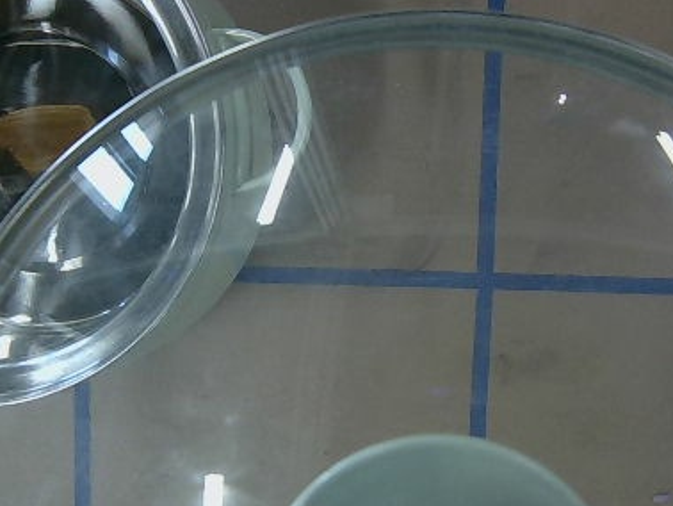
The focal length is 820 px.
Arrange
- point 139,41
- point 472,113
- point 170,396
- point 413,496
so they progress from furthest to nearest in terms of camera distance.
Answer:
point 170,396
point 472,113
point 139,41
point 413,496

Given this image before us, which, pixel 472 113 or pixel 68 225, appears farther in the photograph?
pixel 472 113

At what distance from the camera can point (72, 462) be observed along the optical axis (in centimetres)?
47.8

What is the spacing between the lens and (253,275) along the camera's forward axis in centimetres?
49.1

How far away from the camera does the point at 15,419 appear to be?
1.451 ft

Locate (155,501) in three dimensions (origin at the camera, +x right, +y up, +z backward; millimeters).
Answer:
(-106, -147, -487)

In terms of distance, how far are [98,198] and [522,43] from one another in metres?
0.11

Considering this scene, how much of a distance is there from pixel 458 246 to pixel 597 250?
3.16 inches

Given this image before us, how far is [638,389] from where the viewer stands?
1.533 feet

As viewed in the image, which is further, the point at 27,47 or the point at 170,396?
the point at 170,396

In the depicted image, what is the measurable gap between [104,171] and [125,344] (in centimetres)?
12.3

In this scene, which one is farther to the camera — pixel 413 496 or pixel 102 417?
pixel 102 417

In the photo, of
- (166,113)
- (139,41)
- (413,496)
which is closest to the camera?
(413,496)

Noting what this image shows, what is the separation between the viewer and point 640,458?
18.29 inches

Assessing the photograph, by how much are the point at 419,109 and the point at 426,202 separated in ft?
0.17

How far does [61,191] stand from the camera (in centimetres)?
20.1

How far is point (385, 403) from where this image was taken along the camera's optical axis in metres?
0.46

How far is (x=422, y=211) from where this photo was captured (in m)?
0.46

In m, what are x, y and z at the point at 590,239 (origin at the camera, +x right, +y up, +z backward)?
(0.145, 0.008, -0.465)

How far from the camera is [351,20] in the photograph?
19.4 centimetres

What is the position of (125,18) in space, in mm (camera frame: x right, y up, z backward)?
(-105, 117, -422)

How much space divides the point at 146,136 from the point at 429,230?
10.95 inches

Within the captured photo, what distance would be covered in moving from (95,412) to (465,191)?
24.6 cm
